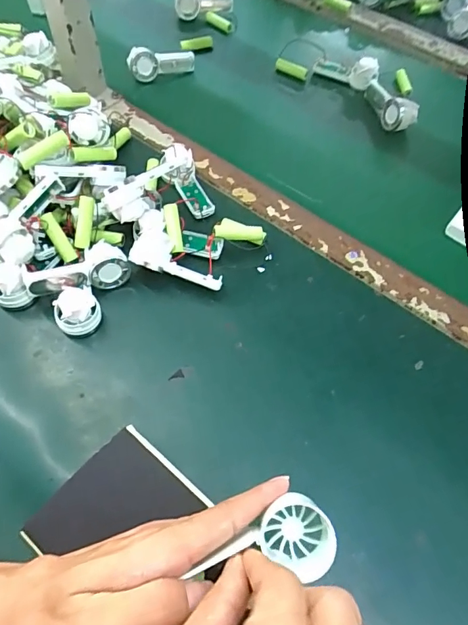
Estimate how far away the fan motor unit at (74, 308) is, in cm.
41.2
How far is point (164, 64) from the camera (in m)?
0.612
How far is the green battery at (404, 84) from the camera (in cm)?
61.7
